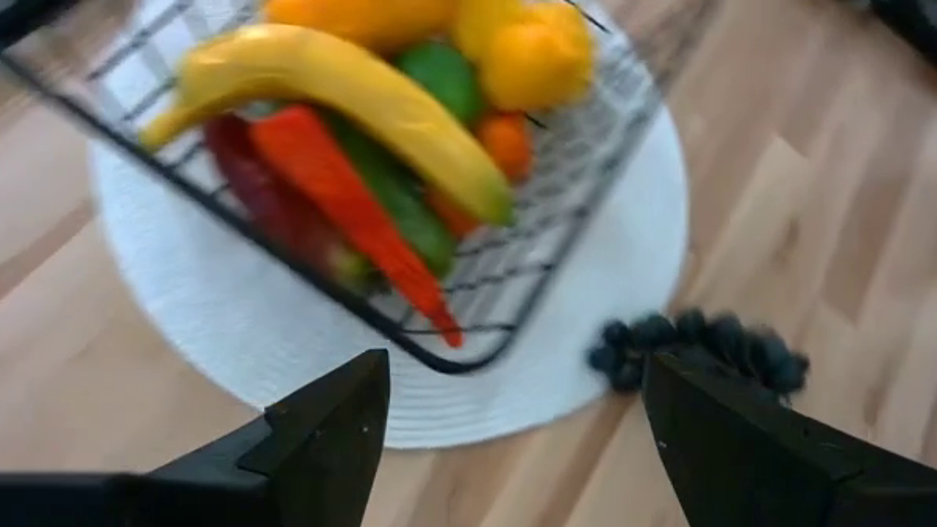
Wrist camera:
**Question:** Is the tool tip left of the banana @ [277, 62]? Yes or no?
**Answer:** No

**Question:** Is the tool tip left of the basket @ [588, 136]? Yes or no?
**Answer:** Yes

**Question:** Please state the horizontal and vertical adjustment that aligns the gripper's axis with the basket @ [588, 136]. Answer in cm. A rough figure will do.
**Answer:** right by 7 / up by 3

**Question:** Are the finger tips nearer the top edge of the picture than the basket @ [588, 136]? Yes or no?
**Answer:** No

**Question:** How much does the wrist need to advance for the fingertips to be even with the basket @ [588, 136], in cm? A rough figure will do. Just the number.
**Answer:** 28

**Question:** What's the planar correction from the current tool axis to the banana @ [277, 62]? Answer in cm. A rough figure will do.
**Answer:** left by 11 / up by 7

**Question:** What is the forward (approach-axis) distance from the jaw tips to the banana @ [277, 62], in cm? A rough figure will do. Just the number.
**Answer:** 16

